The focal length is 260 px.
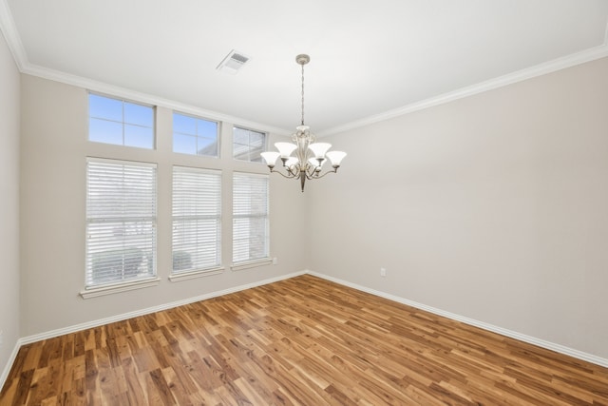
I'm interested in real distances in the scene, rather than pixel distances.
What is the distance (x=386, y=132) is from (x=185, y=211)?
10.8 ft

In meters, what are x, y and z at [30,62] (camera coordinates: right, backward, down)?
(-2.76, -2.59, -1.42)

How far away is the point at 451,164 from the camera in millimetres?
3303

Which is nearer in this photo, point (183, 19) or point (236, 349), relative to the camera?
point (183, 19)

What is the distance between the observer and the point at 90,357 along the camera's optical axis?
2428mm

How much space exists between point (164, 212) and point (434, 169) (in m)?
3.74

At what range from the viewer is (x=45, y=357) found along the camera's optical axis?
2.40m

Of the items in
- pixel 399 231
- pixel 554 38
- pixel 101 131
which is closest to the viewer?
pixel 554 38

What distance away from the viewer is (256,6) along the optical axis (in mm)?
1856

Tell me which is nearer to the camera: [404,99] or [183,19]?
[183,19]

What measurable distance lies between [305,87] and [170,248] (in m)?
2.84

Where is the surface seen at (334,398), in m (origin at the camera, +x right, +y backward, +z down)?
(0.23, -1.92, 1.46)

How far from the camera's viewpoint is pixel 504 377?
2172mm

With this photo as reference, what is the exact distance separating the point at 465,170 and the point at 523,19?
160 cm

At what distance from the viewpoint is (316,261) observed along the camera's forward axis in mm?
5148

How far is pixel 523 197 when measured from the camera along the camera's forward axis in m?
2.76

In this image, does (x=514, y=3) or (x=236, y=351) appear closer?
(x=514, y=3)

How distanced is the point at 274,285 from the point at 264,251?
63 centimetres

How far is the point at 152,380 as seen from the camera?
6.92 ft

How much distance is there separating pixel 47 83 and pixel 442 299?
5304mm

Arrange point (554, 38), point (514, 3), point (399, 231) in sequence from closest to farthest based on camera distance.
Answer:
point (514, 3)
point (554, 38)
point (399, 231)

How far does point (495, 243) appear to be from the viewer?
2943mm

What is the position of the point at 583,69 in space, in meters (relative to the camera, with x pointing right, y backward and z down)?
(2.68, -2.46, -1.27)
